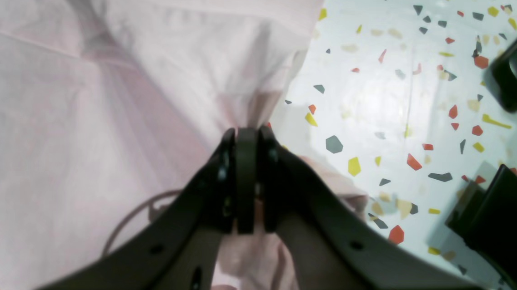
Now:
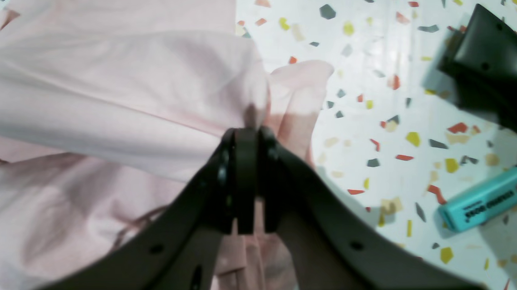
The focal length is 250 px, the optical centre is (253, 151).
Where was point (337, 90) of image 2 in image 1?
hidden
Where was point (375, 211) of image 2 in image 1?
out of view
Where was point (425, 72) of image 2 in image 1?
[431, 230]
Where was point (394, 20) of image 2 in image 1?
[404, 165]
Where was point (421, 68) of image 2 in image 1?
[427, 224]
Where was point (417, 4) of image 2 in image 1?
[432, 149]
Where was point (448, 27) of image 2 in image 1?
[462, 180]
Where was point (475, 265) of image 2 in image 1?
out of view
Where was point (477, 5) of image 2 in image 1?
[498, 171]
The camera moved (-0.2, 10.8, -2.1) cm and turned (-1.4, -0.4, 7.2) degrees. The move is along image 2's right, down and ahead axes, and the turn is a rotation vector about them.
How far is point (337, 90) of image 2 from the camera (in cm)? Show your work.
In image 1: hidden, so can't triangulate
Depth by eye ≈ 21.2 cm
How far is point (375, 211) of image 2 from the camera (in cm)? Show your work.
In image 1: out of view, so can't triangulate
Depth by eye ≈ 20.2 cm
